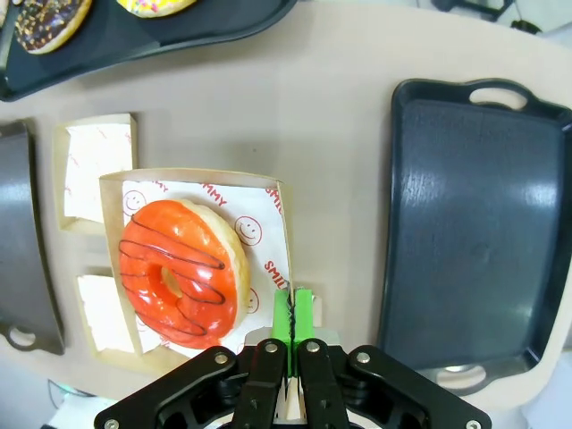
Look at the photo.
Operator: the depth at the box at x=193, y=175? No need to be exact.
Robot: Approximately 15 centimeters.
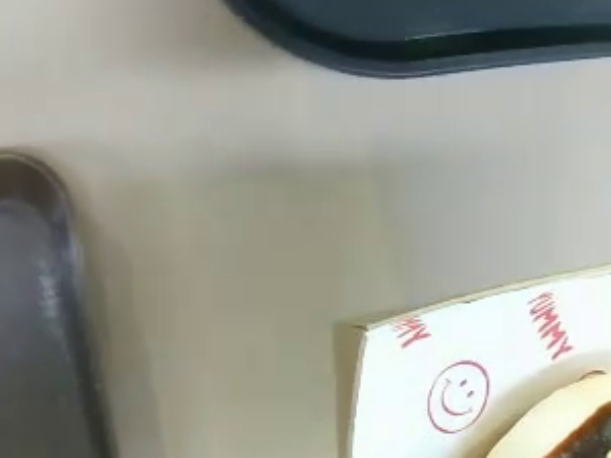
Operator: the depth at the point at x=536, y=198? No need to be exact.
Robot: Approximately 37 centimeters.
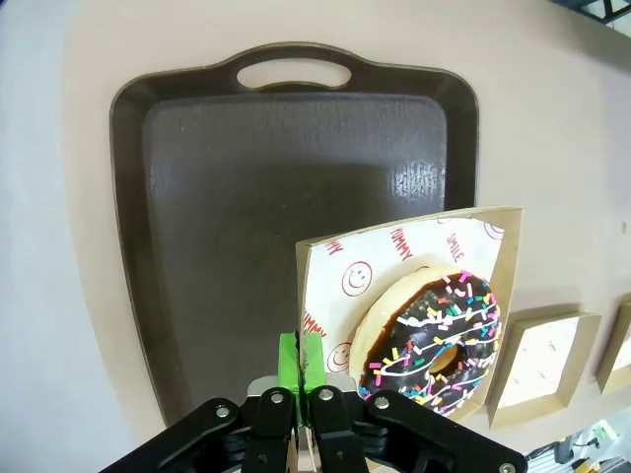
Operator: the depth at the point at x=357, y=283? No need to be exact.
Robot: Approximately 15 centimeters.
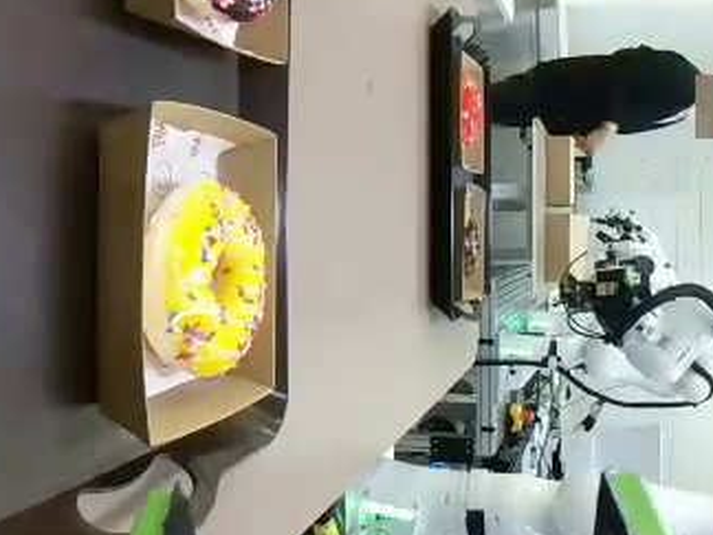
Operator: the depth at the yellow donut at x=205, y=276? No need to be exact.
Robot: Approximately 38 centimeters.
